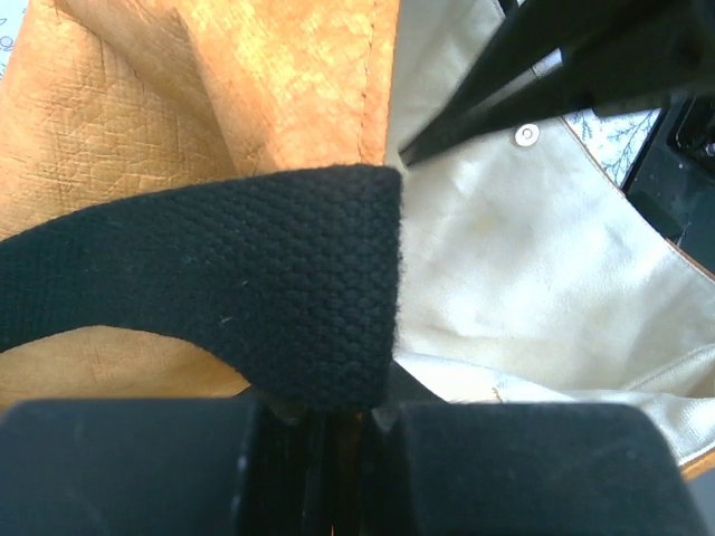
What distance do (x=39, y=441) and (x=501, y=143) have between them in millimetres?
282

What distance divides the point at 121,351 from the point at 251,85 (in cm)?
10.9

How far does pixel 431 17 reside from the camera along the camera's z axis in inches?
10.32

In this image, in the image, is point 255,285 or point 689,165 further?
point 689,165

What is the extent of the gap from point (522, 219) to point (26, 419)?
11.50 inches

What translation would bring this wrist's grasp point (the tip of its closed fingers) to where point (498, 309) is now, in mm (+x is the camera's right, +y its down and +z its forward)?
(100, 7, 138)

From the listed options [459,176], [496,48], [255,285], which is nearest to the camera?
[255,285]

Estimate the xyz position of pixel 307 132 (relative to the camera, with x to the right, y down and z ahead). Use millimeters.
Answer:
(-8, -29, 90)

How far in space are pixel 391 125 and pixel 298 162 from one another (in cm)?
19.6

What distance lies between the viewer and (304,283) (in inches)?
2.86

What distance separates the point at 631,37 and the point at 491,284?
186mm

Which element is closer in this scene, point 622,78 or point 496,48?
point 622,78

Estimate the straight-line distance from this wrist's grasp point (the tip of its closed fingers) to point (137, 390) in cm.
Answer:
8.2

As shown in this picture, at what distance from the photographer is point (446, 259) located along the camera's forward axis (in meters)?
0.283

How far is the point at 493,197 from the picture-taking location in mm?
280

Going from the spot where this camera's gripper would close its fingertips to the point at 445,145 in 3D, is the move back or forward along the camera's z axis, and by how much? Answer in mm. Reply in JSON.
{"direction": "forward", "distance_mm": 28}

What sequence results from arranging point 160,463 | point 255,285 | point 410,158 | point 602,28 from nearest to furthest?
point 160,463 < point 255,285 < point 602,28 < point 410,158

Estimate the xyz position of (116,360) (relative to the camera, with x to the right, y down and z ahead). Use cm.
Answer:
(-8.3, 3.2, 15.6)

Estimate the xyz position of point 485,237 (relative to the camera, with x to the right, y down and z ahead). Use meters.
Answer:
(0.089, -0.023, 0.285)

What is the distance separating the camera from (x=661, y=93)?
11.7 centimetres

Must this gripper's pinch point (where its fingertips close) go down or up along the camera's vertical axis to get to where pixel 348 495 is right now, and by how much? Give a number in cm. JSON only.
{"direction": "down", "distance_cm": 2.3}

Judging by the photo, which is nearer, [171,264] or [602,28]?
[171,264]

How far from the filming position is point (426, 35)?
0.870 ft

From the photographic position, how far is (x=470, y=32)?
0.876 feet

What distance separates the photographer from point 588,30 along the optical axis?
0.123 meters

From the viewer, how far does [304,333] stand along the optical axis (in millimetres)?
72
